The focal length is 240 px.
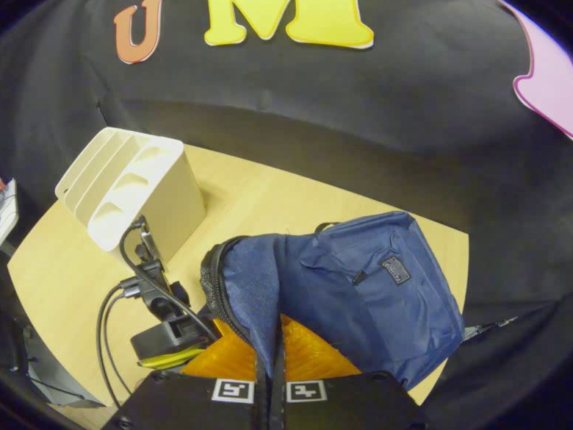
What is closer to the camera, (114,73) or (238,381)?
(238,381)

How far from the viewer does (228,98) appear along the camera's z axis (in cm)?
48.3

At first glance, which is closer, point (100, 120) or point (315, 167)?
point (315, 167)

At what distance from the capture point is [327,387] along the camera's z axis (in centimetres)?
6.5

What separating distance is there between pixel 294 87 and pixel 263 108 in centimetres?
9.6

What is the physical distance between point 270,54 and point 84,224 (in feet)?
1.819

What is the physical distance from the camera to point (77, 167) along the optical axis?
1.448ft

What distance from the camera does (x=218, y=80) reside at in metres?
0.451

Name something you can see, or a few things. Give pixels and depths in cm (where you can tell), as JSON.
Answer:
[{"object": "bookshelf", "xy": [132, 187], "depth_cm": 37.2}, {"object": "wooden table", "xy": [66, 276], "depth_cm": 42.7}, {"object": "open blue schoolbag", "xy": [360, 298]}]

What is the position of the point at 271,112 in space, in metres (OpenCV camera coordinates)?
(-0.027, -0.247, 0.468)

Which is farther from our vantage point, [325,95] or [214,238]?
[214,238]

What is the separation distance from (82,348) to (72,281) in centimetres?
21.0

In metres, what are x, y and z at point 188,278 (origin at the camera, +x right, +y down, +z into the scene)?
(-0.192, 0.140, 0.433)

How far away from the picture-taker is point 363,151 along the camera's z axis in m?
0.447

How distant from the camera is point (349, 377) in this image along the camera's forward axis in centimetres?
7.0

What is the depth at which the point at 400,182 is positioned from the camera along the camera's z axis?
0.462 m

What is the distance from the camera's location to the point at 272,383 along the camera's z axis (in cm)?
7.4

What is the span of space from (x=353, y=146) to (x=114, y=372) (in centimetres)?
72.3
